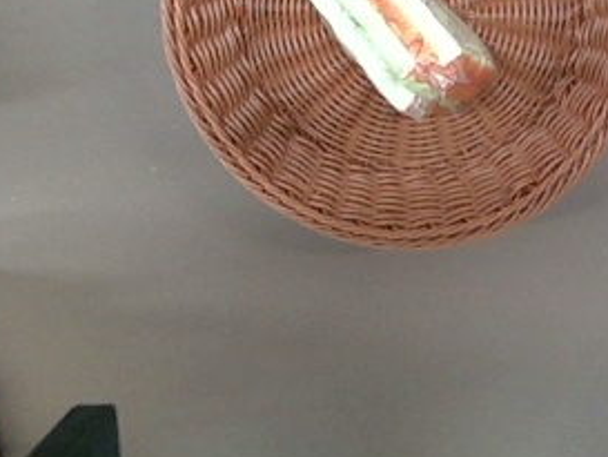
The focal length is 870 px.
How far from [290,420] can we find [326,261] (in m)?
0.132

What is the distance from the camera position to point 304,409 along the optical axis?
67.1cm

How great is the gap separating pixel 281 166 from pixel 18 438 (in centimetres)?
31.7

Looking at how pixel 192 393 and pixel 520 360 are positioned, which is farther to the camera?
pixel 192 393

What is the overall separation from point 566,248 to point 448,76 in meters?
0.209

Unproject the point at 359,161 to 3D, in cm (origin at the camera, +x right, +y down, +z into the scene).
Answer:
(3.8, -4.5, 58.1)

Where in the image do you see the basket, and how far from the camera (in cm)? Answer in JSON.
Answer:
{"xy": [241, 74], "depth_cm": 56.7}

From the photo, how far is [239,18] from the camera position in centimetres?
56.2

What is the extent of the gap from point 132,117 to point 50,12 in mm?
86

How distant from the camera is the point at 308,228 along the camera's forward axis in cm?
56.0

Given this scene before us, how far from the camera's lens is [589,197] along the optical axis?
1.894 ft

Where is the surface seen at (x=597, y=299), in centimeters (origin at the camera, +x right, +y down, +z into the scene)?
(21.0, 5.2, 60.3)

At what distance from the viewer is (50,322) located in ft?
2.221

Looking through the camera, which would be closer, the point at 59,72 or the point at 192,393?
the point at 59,72

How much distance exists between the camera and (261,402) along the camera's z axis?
2.212 ft

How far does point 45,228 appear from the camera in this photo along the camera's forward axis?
0.651 meters

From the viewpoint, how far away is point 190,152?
2.010 feet

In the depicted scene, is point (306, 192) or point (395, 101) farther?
point (306, 192)
